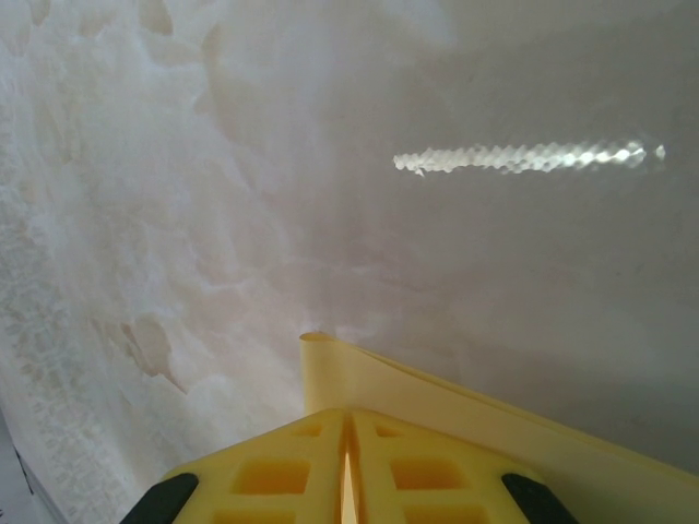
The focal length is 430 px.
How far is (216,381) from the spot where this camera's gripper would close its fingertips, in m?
0.054

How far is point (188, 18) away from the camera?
9.1cm

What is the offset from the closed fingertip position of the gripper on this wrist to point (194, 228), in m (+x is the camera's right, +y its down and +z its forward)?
(-0.042, -0.045, 0.020)

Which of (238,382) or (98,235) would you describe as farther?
(98,235)

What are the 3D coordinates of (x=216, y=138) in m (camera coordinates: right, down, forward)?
(-0.030, -0.029, 0.097)

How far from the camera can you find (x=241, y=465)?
0.220 ft

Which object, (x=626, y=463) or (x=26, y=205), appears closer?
(x=626, y=463)

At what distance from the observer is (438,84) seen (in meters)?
0.061

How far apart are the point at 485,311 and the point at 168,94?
3.53 inches

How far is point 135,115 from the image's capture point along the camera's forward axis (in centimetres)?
11.7

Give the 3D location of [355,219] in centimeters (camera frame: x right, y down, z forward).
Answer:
(0.1, -0.8, 7.7)

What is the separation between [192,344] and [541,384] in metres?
0.104

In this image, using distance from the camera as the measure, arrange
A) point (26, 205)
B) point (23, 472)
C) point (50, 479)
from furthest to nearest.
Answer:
point (23, 472)
point (50, 479)
point (26, 205)

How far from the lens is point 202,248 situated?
0.114m

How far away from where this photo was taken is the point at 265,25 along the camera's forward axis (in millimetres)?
78

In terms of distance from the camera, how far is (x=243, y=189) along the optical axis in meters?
0.095

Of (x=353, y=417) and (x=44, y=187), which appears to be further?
(x=44, y=187)

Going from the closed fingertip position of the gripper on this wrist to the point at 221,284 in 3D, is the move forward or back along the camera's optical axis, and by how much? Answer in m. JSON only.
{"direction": "forward", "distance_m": 0.019}

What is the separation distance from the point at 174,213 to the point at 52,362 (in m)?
0.223

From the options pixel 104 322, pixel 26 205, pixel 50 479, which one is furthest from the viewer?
pixel 50 479

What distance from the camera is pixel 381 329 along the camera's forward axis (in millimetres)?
80

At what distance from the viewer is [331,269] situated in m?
0.084

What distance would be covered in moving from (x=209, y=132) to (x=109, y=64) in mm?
48

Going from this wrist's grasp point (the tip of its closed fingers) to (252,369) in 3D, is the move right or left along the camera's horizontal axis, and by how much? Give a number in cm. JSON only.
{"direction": "left", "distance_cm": 2.6}

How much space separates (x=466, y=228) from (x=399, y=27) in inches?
1.22

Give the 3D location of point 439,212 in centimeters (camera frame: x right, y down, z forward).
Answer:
(1.4, -0.8, 6.6)

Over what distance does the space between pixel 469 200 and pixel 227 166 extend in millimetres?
58
